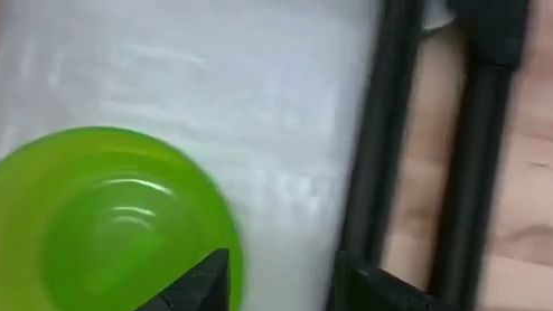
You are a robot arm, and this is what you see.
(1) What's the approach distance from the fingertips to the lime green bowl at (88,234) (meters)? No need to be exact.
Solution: 0.07 m
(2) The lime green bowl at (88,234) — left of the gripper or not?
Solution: yes
